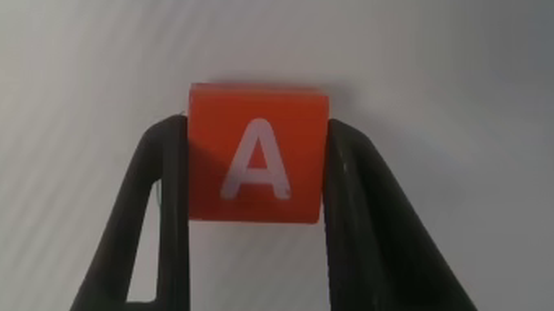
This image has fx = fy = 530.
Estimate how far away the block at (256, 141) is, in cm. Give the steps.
True size ≈ 3.0 cm
Endpoints: (254, 222), (259, 85)
Size in the image = √((259 − 254)² + (222 − 85)²) = 137 px
Distance from the camera = focal length × true size ÷ size in the image = 530 × 3.0 ÷ 137 = 11.6 cm
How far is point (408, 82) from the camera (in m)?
0.130
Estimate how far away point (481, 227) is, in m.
0.140
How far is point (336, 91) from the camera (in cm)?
13.0
